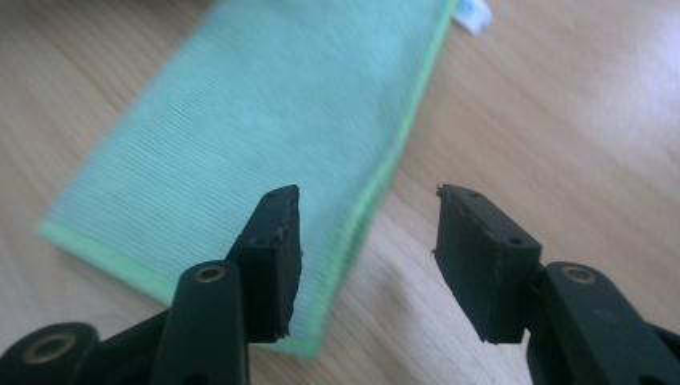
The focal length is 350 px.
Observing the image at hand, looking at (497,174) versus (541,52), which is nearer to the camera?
(497,174)

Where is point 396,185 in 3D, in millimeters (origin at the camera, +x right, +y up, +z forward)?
(26, 3, 160)

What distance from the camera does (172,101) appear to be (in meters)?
0.176

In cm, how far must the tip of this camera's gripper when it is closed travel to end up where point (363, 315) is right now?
4.8

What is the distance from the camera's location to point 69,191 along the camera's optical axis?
0.508ft

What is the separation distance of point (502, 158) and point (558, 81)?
0.063 m

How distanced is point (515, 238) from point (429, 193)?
87mm

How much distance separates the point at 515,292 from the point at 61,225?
0.570ft

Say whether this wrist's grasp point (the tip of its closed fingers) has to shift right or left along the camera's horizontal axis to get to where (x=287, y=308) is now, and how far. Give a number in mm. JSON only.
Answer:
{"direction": "left", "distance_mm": 21}

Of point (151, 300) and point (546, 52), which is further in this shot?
point (546, 52)

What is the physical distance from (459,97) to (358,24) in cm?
7.2

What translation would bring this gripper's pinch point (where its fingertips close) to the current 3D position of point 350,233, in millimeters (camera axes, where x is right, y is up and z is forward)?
(-4, -11, 38)

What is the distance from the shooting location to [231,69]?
0.608 feet

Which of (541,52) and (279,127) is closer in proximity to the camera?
(279,127)

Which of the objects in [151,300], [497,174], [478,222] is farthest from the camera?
[497,174]

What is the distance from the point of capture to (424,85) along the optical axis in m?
0.184

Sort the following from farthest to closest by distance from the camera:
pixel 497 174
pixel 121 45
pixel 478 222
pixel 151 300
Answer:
1. pixel 121 45
2. pixel 497 174
3. pixel 151 300
4. pixel 478 222

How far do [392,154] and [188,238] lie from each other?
9.8 cm

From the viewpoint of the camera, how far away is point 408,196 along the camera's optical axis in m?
0.157

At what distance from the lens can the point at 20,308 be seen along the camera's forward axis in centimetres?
13.5

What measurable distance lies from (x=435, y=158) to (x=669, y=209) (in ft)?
0.351

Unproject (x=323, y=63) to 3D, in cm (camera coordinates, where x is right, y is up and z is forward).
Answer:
(-0.9, 7.0, 18.8)

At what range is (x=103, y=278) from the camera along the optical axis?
14.0cm

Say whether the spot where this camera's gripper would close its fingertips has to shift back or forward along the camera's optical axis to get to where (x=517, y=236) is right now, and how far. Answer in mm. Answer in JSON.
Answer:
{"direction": "back", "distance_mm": 40}

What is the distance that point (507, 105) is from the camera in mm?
180

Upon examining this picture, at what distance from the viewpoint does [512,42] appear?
198 millimetres

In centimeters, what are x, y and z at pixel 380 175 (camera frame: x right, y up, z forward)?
(1.9, 0.8, 16.1)
